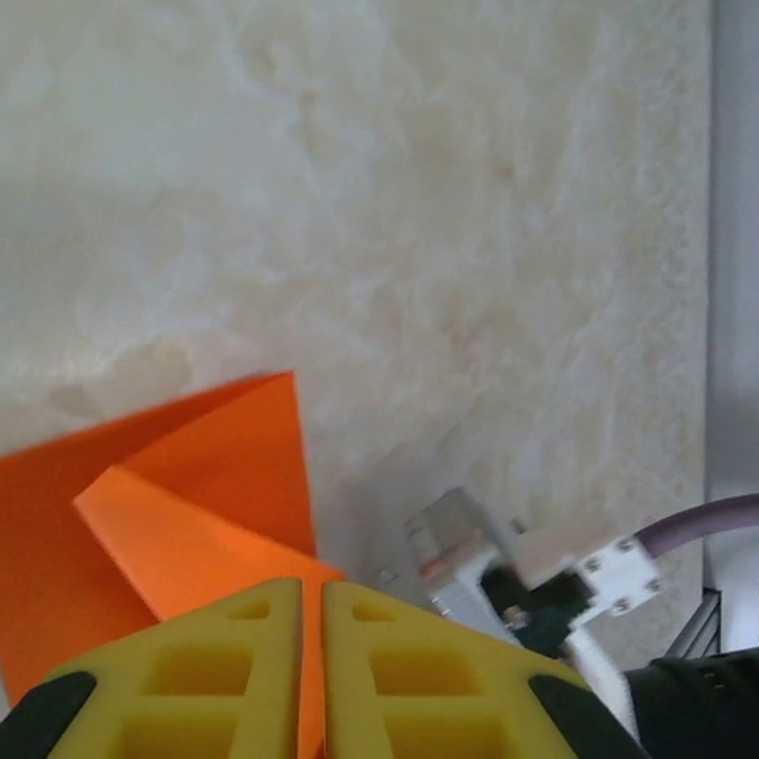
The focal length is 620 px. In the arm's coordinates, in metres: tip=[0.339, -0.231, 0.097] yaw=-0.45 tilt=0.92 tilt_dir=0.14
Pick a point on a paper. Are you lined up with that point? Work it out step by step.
Paper: pixel (190, 490)
Going straight down, the gripper lands at: (69, 528)
Error right in the image ≈ 0.033 m
Error up in the image ≈ 0.006 m
Image right, in the arm's axes = (cos(yaw), sin(yaw)) = (cos(-0.45), sin(-0.45)) = (0.900, -0.435)
Image up, in the arm's axes = (-sin(yaw), cos(yaw)) = (0.435, 0.900)
Move = error right × image right + error up × image up = 0.033 × (0.900, -0.435) + 0.006 × (0.435, 0.900) = (0.032, -0.009) m
New position = tip + move = (0.339, -0.231) + (0.032, -0.009) = (0.371, -0.240) m
Length of the move = √(0.032² + (-0.009)²) = 0.033 m
Lined up (within 0.02 m)? 0.033 ≥ 0.02, so no
